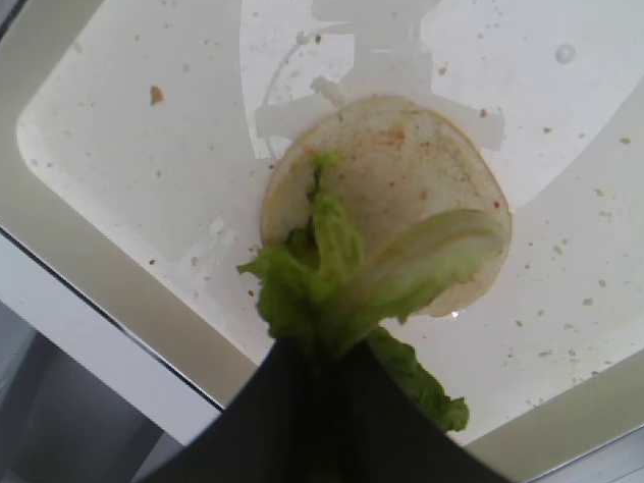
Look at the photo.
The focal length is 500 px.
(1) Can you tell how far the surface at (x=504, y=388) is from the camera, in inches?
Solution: 8.7
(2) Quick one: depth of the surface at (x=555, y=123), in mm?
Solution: 170
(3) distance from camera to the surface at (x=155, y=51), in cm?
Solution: 17.4
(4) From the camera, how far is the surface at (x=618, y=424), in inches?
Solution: 7.9
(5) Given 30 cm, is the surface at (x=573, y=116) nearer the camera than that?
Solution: yes
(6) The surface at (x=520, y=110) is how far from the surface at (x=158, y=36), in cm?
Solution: 12.7
